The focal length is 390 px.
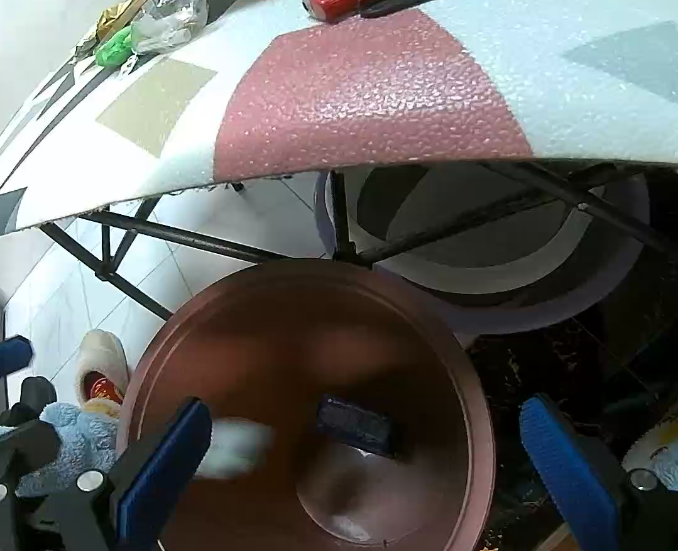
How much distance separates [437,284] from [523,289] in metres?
0.090

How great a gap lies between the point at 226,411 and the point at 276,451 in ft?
0.312

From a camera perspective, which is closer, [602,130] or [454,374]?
[602,130]

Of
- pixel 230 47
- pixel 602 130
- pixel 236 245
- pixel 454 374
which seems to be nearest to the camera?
pixel 602 130

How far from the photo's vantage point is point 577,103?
0.072 meters

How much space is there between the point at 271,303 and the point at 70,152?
186 mm

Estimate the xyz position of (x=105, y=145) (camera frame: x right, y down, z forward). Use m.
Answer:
(-0.099, -0.055, 0.135)

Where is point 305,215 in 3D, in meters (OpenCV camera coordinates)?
(-0.068, -0.119, 0.766)

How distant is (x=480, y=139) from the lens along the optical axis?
81mm

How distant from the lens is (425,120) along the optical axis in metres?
0.086

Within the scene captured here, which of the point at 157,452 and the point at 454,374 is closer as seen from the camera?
the point at 157,452

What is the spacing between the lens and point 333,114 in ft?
0.311

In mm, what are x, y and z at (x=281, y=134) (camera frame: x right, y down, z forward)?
(-16, -38, 100)

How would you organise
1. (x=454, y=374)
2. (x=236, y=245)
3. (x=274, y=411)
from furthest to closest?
(x=274, y=411) → (x=236, y=245) → (x=454, y=374)

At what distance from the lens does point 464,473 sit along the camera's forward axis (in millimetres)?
179

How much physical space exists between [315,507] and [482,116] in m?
0.438

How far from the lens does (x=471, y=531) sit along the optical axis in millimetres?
153

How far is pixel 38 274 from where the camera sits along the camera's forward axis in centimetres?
107.6

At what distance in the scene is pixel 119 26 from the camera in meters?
0.189

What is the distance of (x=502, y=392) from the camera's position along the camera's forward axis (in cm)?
47.1

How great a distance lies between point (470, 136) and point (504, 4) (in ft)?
0.214

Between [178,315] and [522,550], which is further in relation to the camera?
[522,550]

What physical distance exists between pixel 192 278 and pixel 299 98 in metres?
0.739
